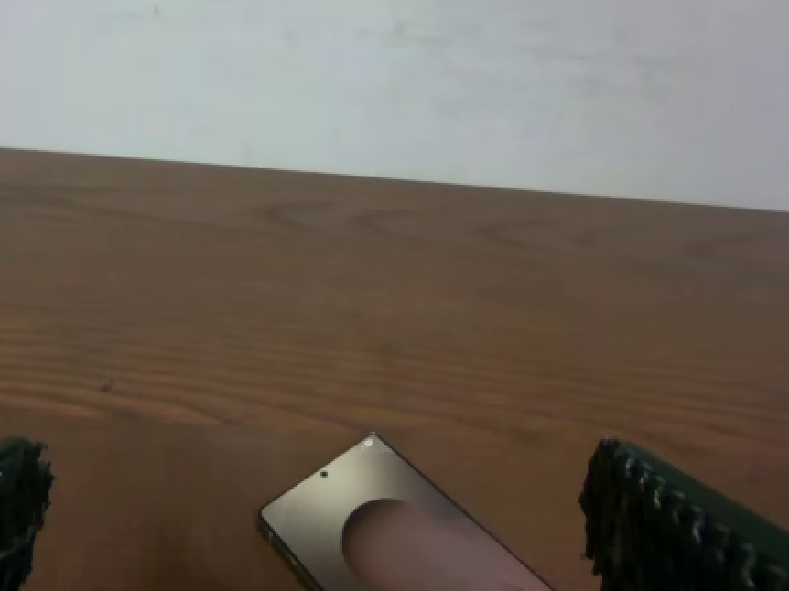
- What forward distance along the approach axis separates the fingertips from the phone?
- The remaining forward travel before the fingers are even with the phone is 11.6 cm.
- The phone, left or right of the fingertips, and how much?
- The left/right displacement of the phone relative to the tool tip is 2.1 cm right.
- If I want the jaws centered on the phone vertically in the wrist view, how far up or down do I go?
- The TCP, moving up or down in the tool frame to center on the phone, needs to go 15.3 cm down.
